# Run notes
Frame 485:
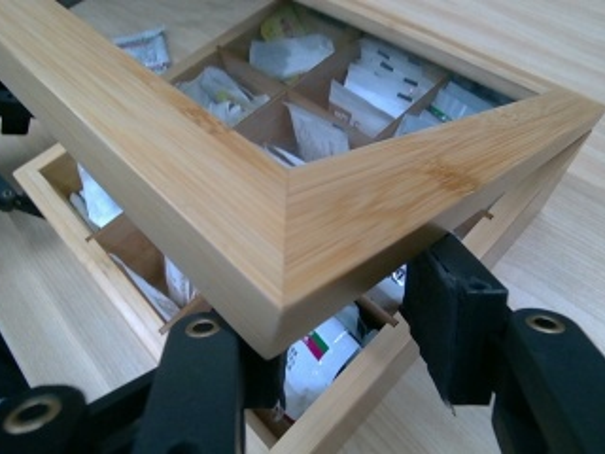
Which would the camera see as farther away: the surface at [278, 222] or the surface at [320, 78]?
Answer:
surface at [320, 78]
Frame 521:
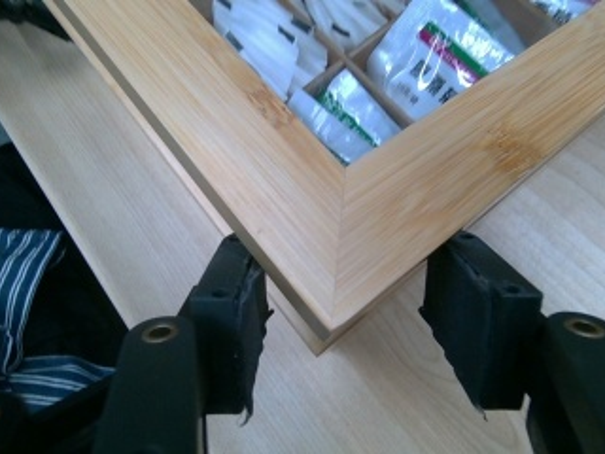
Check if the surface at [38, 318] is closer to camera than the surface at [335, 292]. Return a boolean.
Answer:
false
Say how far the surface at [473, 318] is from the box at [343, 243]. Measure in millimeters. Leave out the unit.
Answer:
29
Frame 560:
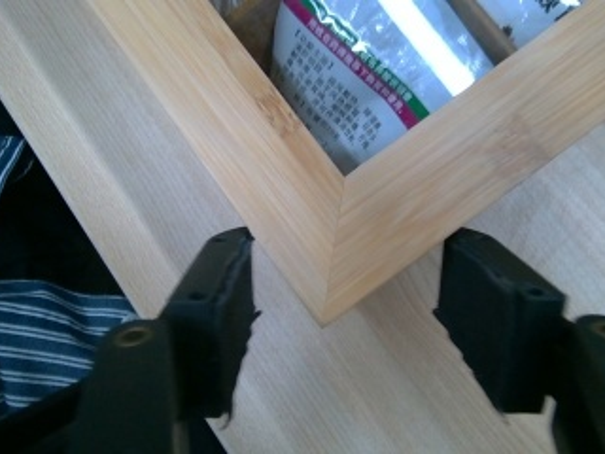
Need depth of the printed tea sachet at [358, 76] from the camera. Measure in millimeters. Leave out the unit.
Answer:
115
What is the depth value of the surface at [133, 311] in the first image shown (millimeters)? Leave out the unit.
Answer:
183
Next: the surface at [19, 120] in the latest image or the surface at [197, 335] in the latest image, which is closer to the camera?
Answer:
surface at [197, 335] in the latest image
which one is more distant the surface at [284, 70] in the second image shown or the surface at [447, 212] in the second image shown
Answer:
surface at [284, 70] in the second image shown
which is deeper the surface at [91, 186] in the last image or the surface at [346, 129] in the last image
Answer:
surface at [91, 186] in the last image
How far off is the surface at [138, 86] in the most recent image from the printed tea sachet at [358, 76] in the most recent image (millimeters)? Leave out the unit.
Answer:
123
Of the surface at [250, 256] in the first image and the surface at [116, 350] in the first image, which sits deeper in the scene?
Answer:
surface at [116, 350] in the first image
